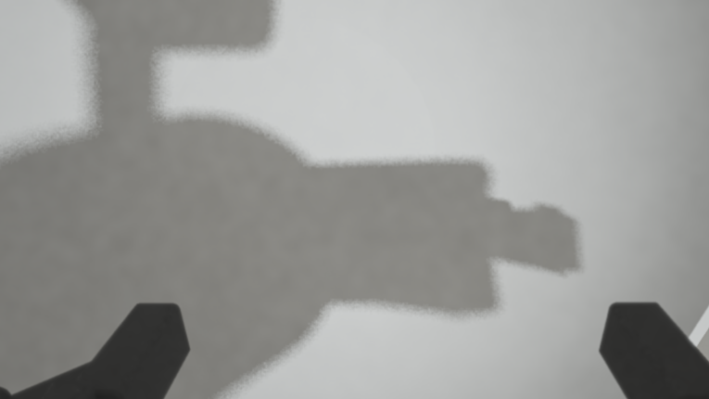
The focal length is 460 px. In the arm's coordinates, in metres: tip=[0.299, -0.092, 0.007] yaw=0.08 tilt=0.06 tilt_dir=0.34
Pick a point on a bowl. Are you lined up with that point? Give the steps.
Bowl: at (356, 196)
Going straight down, the gripper lands at: (377, 207)
Gap right in the image ≈ -0.007 m
Gap up in the image ≈ 0.004 m
Image right, in the arm's axes = (cos(yaw), sin(yaw)) = (cos(0.08), sin(0.08)) = (0.997, 0.080)
Image up, in the arm's axes = (-sin(yaw), cos(yaw)) = (-0.080, 0.997)
Move = gap right * image right + gap up * image up = -0.007 * (0.997, 0.080) + 0.004 * (-0.080, 0.997) = (-0.007, 0.003) m
Target = tip + move = (0.299, -0.092) + (-0.007, 0.003) = (0.292, -0.089) m
Distance to move = sqrt((-0.007)^2 + 0.003^2) = 0.008 m
Lined up (within 0.02 m)? 0.008 < 0.02, so yes
